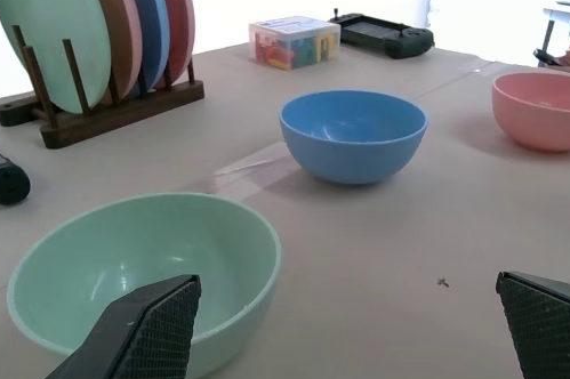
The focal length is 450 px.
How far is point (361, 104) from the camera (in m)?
0.455
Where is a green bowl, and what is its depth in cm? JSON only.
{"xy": [127, 244], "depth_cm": 29.1}
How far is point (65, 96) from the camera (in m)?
0.498
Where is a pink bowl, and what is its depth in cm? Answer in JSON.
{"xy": [548, 111], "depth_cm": 42.1}
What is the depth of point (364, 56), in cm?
77.6
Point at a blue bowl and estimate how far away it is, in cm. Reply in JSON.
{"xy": [359, 147], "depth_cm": 35.6}
